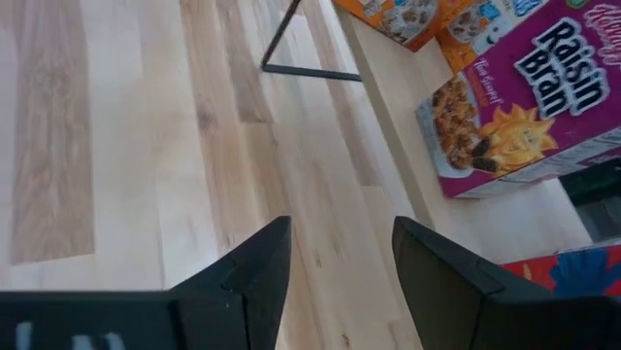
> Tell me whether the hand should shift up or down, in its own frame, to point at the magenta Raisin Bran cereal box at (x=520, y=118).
Up
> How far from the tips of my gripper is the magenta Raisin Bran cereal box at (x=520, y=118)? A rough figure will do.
Approx. 13 cm
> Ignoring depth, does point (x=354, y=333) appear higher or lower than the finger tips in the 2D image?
Lower
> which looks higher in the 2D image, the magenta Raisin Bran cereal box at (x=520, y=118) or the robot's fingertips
The magenta Raisin Bran cereal box at (x=520, y=118)
